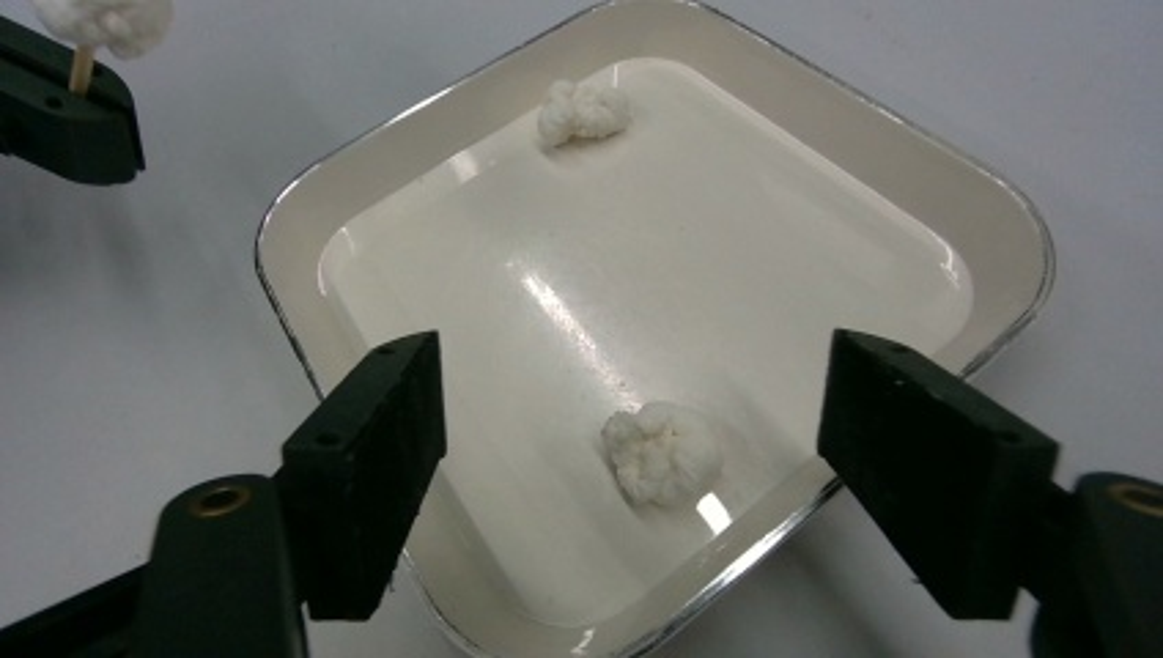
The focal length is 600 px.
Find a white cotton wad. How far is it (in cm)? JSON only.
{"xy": [659, 440], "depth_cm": 11.9}
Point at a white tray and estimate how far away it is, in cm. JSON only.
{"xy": [634, 267], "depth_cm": 15.3}
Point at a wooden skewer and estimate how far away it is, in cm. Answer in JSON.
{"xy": [83, 56], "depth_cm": 12.4}
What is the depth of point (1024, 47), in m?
0.18
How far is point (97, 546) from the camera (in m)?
0.14
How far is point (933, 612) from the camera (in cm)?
10.7
